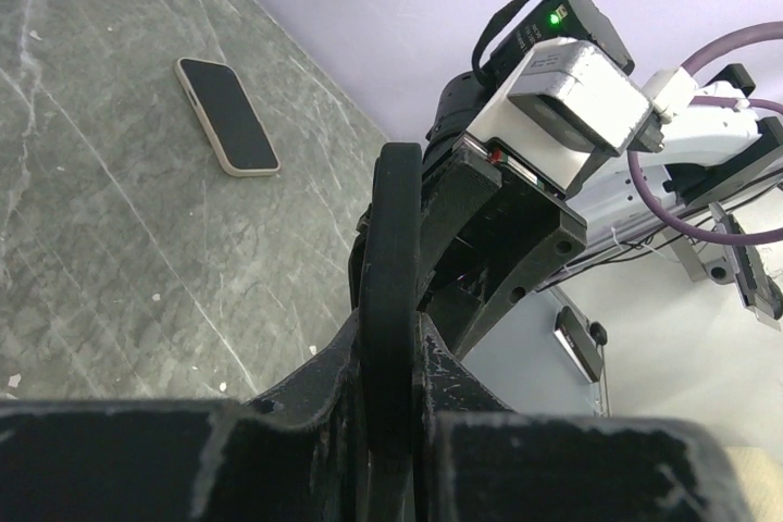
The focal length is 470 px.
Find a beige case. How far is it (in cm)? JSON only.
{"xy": [226, 114], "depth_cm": 53.3}
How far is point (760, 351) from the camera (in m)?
1.11
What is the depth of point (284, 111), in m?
0.63
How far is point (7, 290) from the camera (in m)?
0.32
